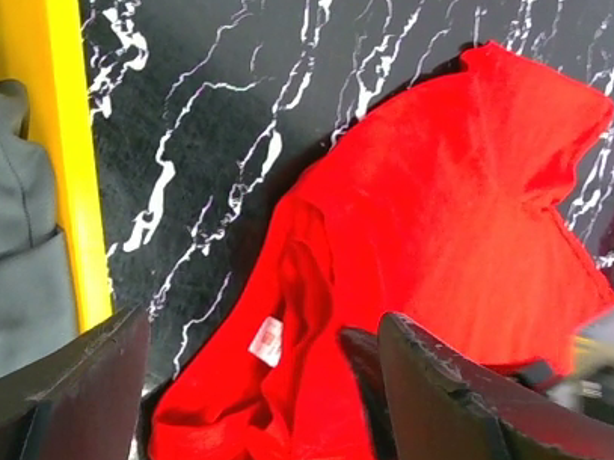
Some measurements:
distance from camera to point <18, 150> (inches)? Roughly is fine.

9 inches or so.

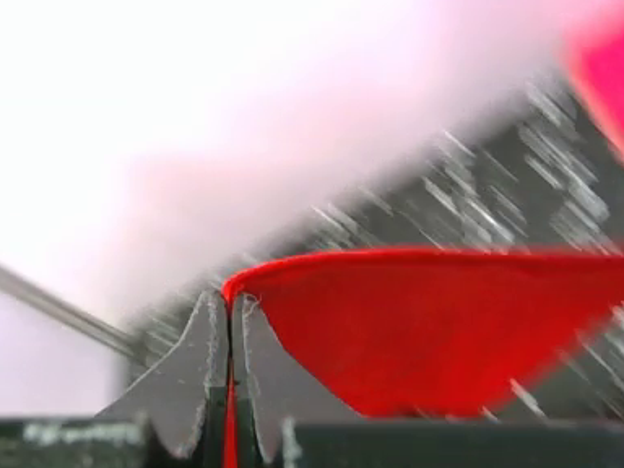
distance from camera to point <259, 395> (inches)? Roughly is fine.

3 inches or so.

